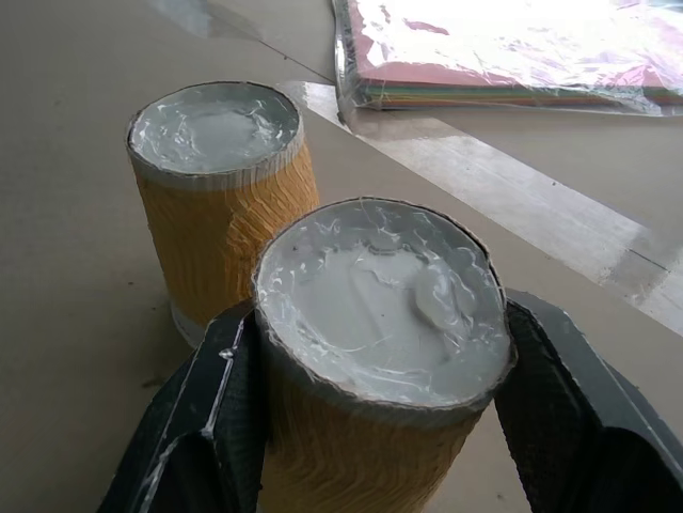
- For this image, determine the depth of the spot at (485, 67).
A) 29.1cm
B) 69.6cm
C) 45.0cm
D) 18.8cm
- A
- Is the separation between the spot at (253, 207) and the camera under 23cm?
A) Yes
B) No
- A
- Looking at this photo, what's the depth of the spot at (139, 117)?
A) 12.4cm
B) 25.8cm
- A
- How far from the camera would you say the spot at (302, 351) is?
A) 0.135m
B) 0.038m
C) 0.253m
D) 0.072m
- D
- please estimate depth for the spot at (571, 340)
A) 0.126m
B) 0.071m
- B
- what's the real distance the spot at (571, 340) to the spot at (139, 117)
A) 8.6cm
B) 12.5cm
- B
